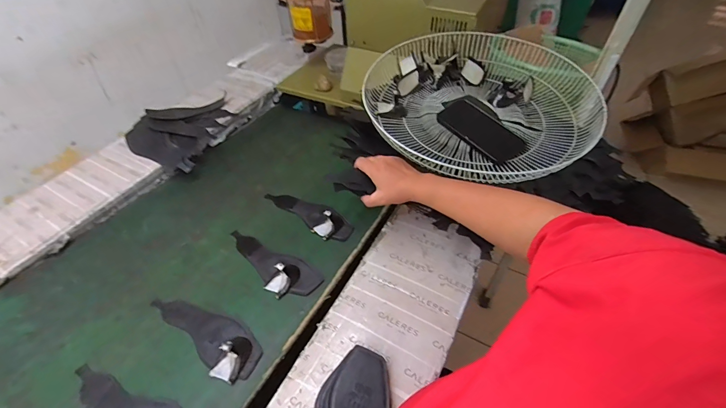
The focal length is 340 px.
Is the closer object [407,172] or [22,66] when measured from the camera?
[407,172]

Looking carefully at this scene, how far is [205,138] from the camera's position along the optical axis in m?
0.924

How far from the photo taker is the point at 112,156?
0.875 m

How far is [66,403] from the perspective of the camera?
1.650ft

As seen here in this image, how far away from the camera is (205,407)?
0.501 metres

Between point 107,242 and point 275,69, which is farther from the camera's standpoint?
point 275,69

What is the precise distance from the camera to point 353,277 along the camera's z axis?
61.4cm

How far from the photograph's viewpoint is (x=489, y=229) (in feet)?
1.574

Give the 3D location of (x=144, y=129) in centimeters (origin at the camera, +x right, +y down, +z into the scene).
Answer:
(-60.1, -20.3, 92.8)

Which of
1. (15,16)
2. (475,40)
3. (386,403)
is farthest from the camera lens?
(15,16)

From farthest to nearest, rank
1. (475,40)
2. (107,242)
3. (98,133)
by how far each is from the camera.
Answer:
(98,133) → (475,40) → (107,242)

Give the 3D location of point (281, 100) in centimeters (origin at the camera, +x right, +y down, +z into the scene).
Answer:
(-28.0, -35.5, 116.1)

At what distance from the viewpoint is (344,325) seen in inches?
21.62

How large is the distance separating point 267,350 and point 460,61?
0.738m

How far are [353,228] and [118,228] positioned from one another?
20.69 inches

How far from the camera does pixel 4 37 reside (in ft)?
3.950

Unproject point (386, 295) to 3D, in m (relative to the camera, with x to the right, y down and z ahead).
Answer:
(0.041, 0.158, 0.585)

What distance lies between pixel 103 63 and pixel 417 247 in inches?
63.85

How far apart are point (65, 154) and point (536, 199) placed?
1.833 m

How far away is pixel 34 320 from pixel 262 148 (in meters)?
0.590

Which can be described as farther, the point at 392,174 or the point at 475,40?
the point at 475,40

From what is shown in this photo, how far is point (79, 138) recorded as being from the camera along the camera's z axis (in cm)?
148.3

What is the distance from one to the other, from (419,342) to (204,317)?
0.376 meters
